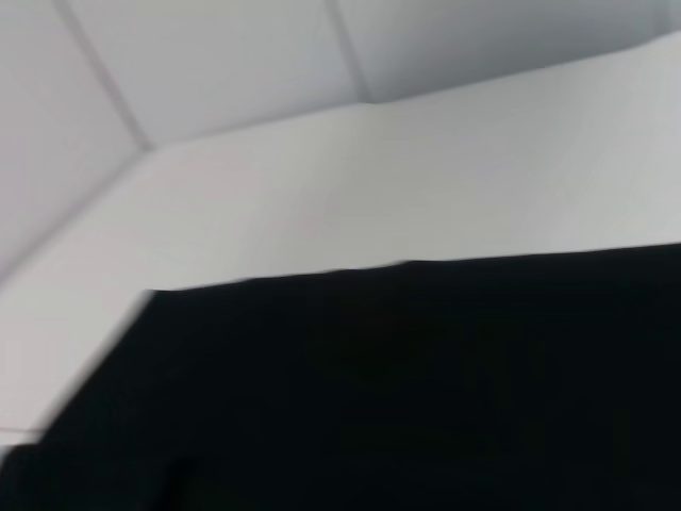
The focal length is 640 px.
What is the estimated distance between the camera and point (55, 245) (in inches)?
34.82

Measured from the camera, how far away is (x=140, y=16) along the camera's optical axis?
92.2 cm

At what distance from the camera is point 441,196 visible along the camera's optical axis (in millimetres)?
623

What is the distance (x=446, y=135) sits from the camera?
733 millimetres

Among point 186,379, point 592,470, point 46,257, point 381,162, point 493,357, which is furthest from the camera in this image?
point 46,257

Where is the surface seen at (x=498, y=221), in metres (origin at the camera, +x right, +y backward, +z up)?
(0.129, -0.549, 0.030)

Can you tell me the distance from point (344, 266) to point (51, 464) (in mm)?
284

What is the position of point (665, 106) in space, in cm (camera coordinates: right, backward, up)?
(29.7, -60.6, 14.0)

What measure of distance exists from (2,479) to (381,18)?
0.650m

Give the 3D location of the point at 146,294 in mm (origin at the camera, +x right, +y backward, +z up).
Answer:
(-213, -689, -39)

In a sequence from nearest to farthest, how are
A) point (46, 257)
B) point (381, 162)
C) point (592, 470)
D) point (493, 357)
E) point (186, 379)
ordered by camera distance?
point (592, 470)
point (493, 357)
point (186, 379)
point (381, 162)
point (46, 257)

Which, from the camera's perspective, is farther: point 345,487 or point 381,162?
point 381,162

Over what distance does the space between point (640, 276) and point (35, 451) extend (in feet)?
1.565

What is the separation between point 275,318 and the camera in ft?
1.817

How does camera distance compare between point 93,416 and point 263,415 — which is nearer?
point 263,415

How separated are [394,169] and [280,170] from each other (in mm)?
187

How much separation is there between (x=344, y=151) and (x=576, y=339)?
466 millimetres

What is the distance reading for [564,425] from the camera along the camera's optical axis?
0.358m

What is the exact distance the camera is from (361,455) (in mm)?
396

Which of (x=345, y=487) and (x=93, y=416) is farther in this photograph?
(x=93, y=416)

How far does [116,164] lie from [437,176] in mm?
535

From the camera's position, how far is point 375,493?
0.368 meters

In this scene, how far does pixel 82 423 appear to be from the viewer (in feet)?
1.759
